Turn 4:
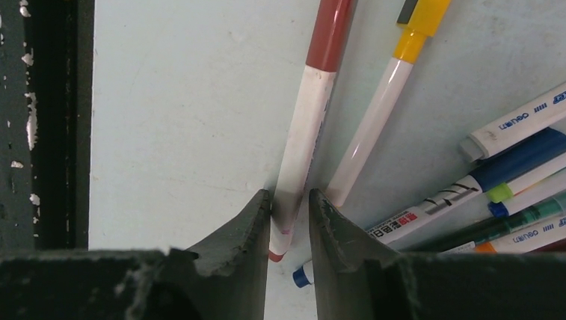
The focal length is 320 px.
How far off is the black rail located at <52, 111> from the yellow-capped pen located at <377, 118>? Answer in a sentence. The vector from the yellow-capped pen located at <377, 118> to the black rail located at <52, 111> has a length of 134 mm.
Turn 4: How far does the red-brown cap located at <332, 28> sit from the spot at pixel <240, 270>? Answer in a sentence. As the crow flies, the spot at pixel <240, 270> to the red-brown cap located at <332, 28> is 87 mm.
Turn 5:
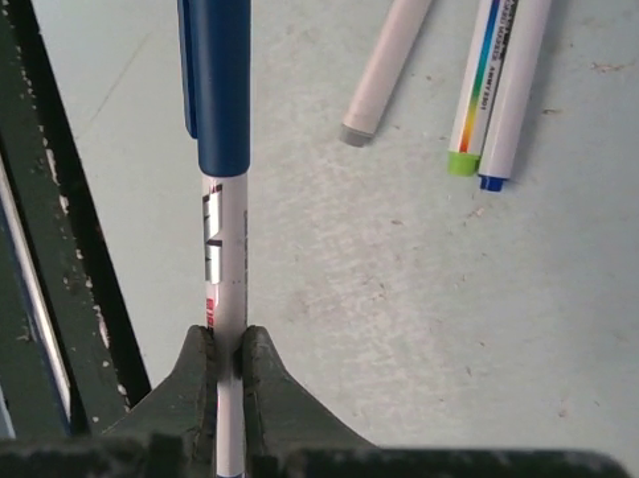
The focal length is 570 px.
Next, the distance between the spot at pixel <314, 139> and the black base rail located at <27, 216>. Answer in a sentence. Measured in 3D, the distance from the spot at pixel <314, 139> to the black base rail located at <27, 216> is 201 mm.
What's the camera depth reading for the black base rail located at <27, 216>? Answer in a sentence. The black base rail located at <27, 216> lies at roughly 329 mm from the camera.
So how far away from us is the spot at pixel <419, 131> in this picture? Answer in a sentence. From the viewpoint of this photo, the spot at pixel <419, 131> is 216 mm away.
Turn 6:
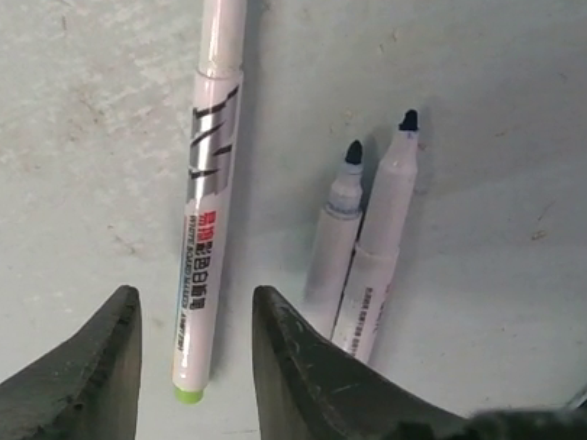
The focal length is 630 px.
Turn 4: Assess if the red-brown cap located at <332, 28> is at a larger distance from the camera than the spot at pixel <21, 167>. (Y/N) N
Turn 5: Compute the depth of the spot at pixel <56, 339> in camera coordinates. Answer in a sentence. The spot at pixel <56, 339> sits 329 mm from the camera.
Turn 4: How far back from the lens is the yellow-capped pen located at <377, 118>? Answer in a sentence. Relative to the camera, the yellow-capped pen located at <377, 118> sits at a depth of 134 mm.
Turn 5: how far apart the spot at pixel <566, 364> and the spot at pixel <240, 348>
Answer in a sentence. Measured point to point, the spot at pixel <566, 364> and the spot at pixel <240, 348> are 123 mm apart.
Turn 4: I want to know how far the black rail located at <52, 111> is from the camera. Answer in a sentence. From the look of it, the black rail located at <52, 111> is 132 mm from the camera.
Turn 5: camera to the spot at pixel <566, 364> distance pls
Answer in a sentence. The z-distance from the camera to the spot at pixel <566, 364> is 202 mm.
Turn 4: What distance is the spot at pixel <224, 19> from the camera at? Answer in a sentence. The image puts the spot at pixel <224, 19> at a depth of 120 mm.
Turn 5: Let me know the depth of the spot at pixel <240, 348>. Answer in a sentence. The spot at pixel <240, 348> lies at roughly 135 mm from the camera.
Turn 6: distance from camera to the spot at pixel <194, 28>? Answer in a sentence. From where the picture was taken, the spot at pixel <194, 28> is about 128 mm away.
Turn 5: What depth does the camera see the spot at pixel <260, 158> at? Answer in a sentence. The distance between the lens and the spot at pixel <260, 158> is 249 mm.
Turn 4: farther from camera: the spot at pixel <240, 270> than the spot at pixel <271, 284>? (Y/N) N
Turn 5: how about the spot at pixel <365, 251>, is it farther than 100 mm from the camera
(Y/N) Y
